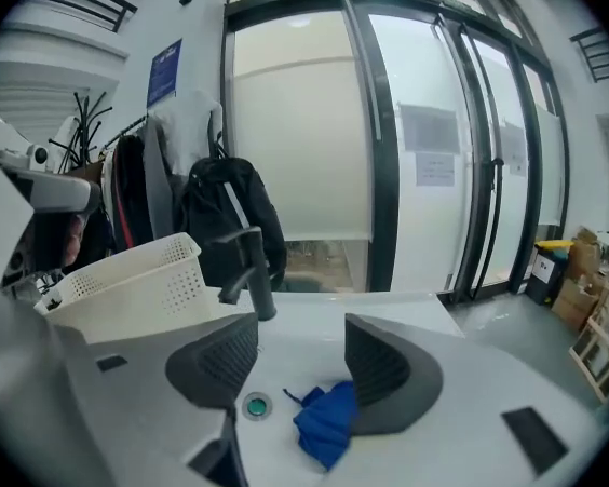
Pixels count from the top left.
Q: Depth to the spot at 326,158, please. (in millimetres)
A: 914 mm
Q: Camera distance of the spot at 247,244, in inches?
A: 9.6 in
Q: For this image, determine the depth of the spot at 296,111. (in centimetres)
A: 83.7 cm
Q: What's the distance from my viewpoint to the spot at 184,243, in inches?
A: 15.1 in
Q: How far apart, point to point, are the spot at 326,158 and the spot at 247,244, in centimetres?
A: 87.8 cm
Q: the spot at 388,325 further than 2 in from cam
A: Yes
